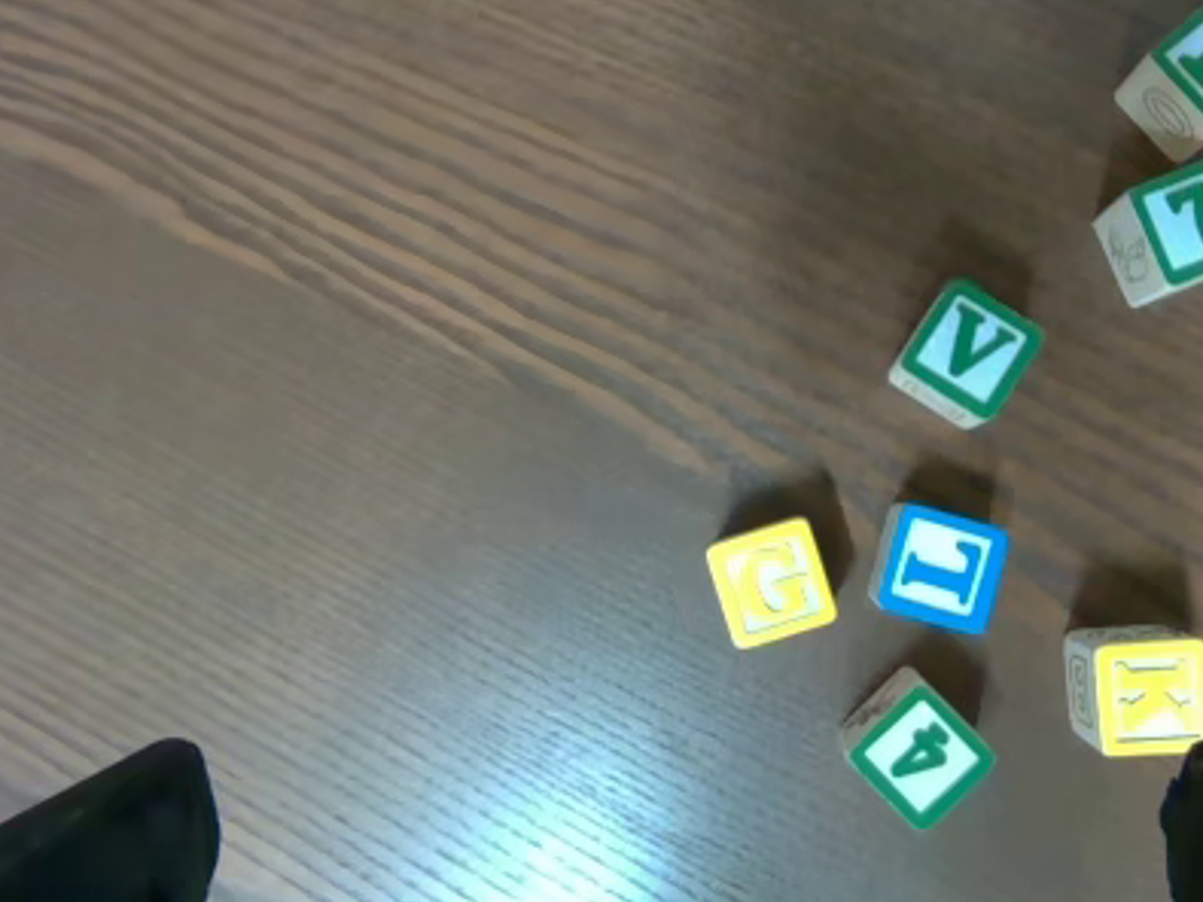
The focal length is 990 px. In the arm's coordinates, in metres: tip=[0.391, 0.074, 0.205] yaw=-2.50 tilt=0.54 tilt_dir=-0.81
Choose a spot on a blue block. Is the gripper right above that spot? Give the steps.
Blue block: pixel (939, 562)
Where the gripper would land: (720, 623)
Error right in the picture ≈ 0.060 m
Error up in the picture ≈ 0.019 m
Picture right, in the arm's axes = (cos(yaw), sin(yaw)) = (cos(-2.50), sin(-2.50)) = (-0.801, -0.598)
Picture up, in the arm's axes = (-sin(yaw), cos(yaw)) = (0.598, -0.801)
Move = error right × picture right + error up × picture up = 0.060 × (-0.801, -0.598) + 0.019 × (0.598, -0.801) = (-0.037, -0.051) m
Target = tip + move = (0.391, 0.074) + (-0.037, -0.051) = (0.354, 0.023) m
Length of the move = √((-0.037)² + (-0.051)²) = 0.063 m
Lined up (within 0.02 m)? 0.063 ≥ 0.02, so no
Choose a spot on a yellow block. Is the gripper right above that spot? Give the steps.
Yellow block: pixel (765, 562)
Where the gripper would land: (720, 623)
Error right in the picture ≈ 0.012 m
Error up in the picture ≈ 0.018 m
Picture right, in the arm's axes = (cos(yaw), sin(yaw)) = (cos(-2.50), sin(-2.50)) = (-0.801, -0.598)
Picture up, in the arm's axes = (-sin(yaw), cos(yaw)) = (0.598, -0.801)
Move = error right × picture right + error up × picture up = 0.012 × (-0.801, -0.598) + 0.018 × (0.598, -0.801) = (0.001, -0.022) m
Target = tip + move = (0.391, 0.074) + (0.001, -0.022) = (0.392, 0.052) m
Length of the move = √(0.001² + (-0.022)²) = 0.022 m
Lined up (within 0.02 m)? 0.022 ≥ 0.02, so no
